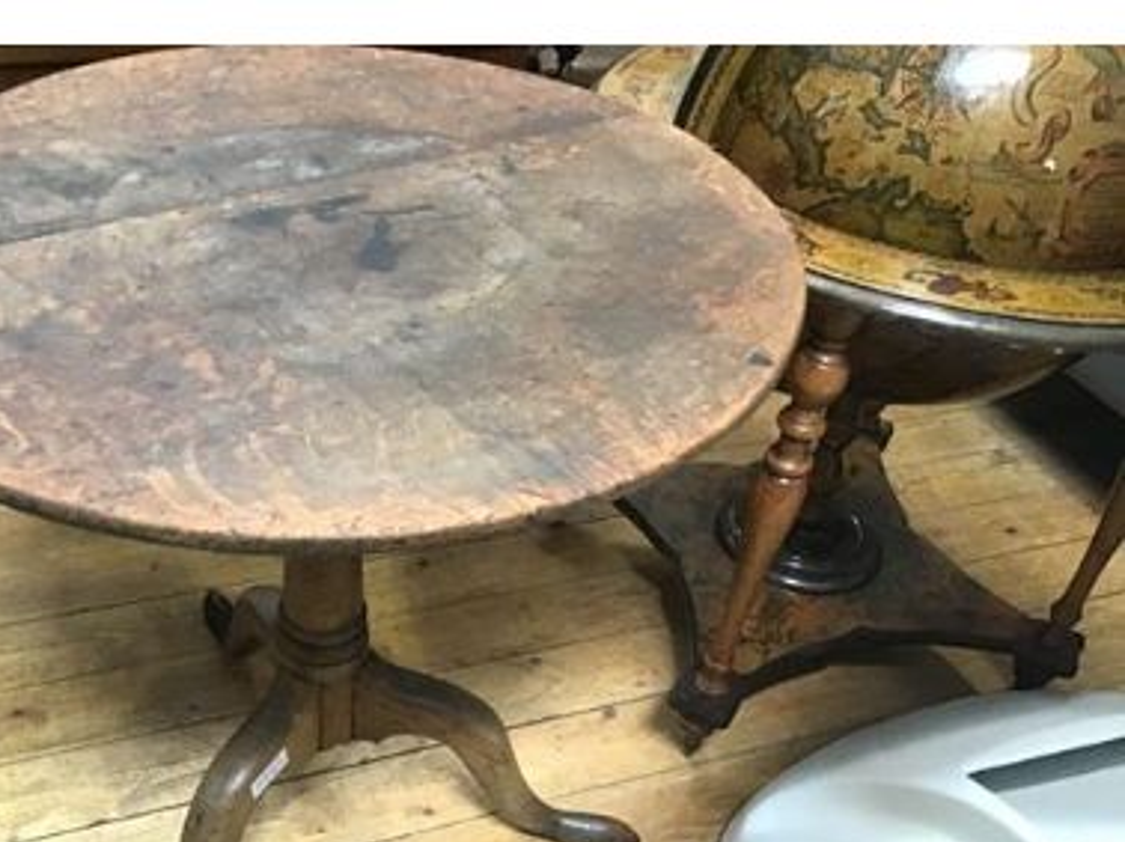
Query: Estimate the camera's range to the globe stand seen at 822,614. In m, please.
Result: 2.09 m
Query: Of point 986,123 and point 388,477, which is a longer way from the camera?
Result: point 986,123
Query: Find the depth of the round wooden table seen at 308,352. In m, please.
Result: 1.44 m
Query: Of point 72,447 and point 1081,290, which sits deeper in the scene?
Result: point 1081,290
